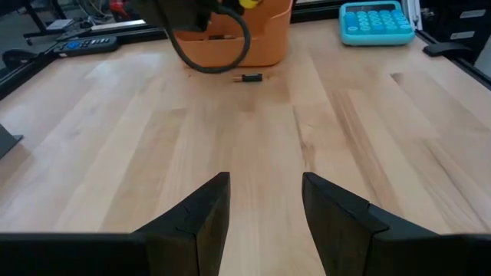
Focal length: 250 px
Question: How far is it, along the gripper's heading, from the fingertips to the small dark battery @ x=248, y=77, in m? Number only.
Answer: 0.296

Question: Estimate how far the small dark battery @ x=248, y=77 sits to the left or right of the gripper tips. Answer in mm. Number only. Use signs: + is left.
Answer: 10

